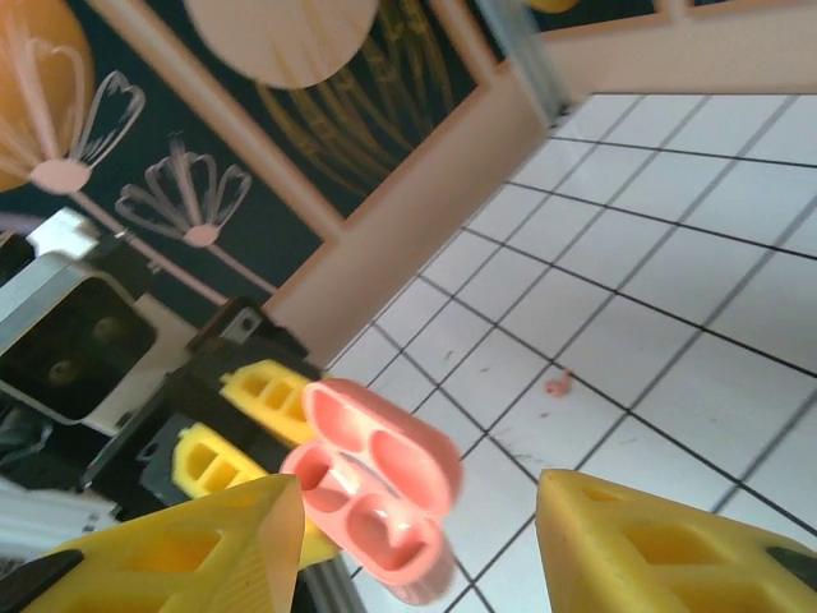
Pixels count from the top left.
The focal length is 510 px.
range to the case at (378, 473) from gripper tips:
4.9 cm
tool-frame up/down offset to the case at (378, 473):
3.0 cm down
